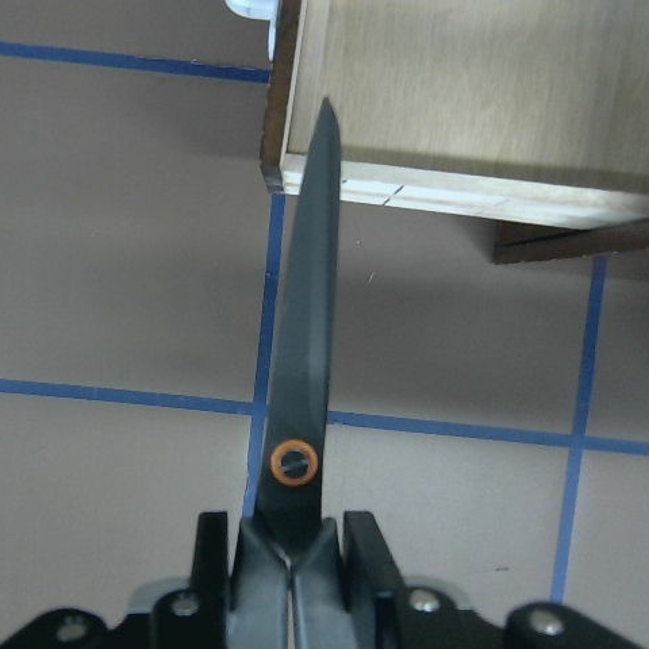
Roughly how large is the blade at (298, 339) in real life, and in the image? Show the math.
True size ≈ 9.2 cm
Edges: (285, 550), (311, 141)
Size in the image = sqrt((311 - 285)^2 + (550 - 141)^2) = 410 px
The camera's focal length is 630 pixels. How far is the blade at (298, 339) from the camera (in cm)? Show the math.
Distance from the camera = focal length * true size / size in the image = 630 * 9.2 / 410 = 14.1 cm
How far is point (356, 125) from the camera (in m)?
0.340
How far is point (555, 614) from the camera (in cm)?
10.5
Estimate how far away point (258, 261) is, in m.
0.460
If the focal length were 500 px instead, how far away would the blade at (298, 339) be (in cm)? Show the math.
Distance from the camera = focal length * true size / size in the image = 500 * 9.2 / 410 = 11.2 cm
